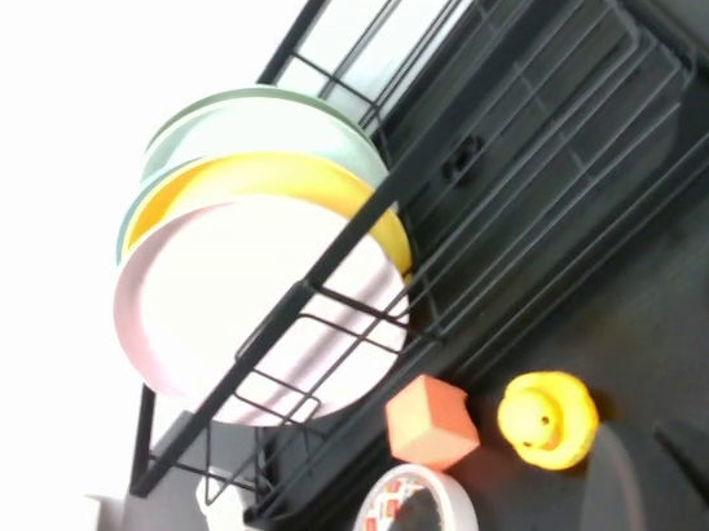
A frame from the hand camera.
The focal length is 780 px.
0.05 meters — is the point at (603, 514) closer than that to the camera? Write 1 for yes and 0 for no.
Answer:
0
how far apart the point at (613, 141) and the point at (603, 514)
Answer:
0.370 meters
How far would I have to move to get from the point at (527, 411) to the point at (406, 93) in a straight line?
Answer:
0.364 meters
distance the point at (237, 460) and the point at (148, 252)
Answer:
0.259 meters
